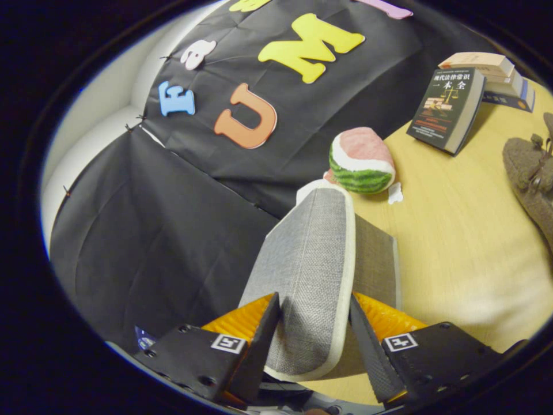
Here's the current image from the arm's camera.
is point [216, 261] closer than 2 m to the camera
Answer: yes
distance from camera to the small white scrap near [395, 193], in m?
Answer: 0.35
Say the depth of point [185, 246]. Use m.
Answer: 0.84
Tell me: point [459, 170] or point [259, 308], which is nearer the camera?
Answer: point [259, 308]
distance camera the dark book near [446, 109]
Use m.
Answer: 0.21
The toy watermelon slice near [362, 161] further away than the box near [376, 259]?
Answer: yes
